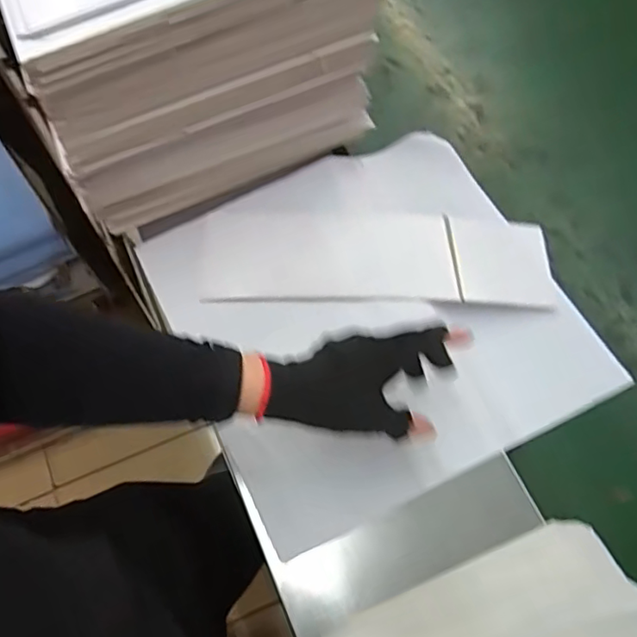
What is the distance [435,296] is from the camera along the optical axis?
0.595 m

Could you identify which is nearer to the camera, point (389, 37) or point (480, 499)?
point (480, 499)

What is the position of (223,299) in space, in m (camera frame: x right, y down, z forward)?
(-0.096, -0.019, 0.588)

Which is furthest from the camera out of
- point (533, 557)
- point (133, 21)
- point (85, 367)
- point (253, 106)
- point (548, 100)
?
point (548, 100)

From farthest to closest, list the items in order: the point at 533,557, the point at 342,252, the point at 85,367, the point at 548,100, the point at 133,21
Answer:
the point at 548,100
the point at 342,252
the point at 533,557
the point at 133,21
the point at 85,367

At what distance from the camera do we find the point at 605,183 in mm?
705

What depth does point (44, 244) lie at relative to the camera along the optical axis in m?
0.793

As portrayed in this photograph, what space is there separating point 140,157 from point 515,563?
482mm

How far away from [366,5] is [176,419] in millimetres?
381

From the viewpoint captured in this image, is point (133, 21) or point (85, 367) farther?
point (133, 21)

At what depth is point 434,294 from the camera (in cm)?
59.5

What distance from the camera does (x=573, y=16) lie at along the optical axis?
2.727 feet

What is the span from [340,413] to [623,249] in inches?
16.02

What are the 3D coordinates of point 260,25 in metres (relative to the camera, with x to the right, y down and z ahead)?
(-0.048, -0.238, 0.489)

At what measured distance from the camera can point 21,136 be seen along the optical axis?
59.8cm

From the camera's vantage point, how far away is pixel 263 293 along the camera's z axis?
0.591m

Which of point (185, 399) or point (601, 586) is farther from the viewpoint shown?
point (601, 586)

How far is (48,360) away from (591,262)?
546 millimetres

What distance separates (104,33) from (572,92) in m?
0.573

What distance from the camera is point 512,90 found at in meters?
0.759

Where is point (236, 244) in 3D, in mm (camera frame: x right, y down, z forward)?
(-87, -78, 621)

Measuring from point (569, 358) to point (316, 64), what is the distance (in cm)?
36.5

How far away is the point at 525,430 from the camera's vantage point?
55.1 centimetres
